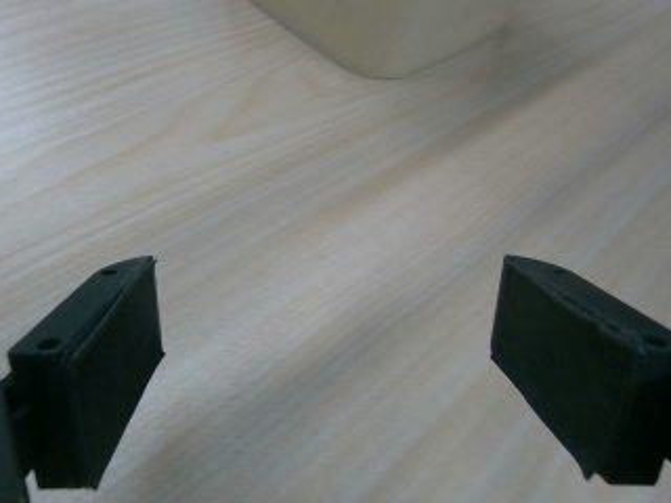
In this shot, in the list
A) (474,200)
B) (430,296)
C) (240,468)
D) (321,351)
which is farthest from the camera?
(474,200)

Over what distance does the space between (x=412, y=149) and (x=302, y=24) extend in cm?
9.4

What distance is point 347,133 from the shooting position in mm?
211

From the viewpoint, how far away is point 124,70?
20.4cm

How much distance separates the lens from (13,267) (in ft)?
0.46

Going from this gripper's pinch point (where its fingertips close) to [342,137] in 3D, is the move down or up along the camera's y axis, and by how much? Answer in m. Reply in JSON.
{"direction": "up", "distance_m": 0.060}

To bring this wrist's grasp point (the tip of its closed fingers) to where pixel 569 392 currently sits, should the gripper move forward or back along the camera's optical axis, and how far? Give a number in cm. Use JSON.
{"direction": "back", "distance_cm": 3.5}

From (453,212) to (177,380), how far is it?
0.13 metres

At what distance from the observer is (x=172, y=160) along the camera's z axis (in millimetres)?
179

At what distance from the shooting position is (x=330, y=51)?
0.24 metres

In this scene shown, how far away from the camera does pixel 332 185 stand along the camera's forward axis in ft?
0.62

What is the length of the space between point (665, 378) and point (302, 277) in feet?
0.36

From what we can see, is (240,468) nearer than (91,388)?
No

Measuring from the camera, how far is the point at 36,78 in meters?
0.19

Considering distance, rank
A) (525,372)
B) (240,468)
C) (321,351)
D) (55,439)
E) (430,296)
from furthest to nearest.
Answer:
(430,296) > (321,351) > (240,468) > (525,372) > (55,439)

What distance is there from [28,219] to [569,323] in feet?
0.54

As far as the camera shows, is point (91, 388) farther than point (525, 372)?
No

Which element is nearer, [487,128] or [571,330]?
[571,330]

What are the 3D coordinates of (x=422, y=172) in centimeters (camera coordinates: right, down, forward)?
(3.8, -3.5, 20.6)

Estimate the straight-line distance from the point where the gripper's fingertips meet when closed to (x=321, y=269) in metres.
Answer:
0.05

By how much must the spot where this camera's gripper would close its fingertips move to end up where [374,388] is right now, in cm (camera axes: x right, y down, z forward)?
(1.3, 3.6, 3.1)

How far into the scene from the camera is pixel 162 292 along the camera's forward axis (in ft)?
0.48

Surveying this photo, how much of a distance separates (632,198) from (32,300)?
0.838 ft

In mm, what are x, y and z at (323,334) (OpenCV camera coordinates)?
(-4, 27, 151)

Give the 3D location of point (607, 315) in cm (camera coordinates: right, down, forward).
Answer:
(4.2, 1.0, 7.4)

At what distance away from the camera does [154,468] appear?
0.385ft
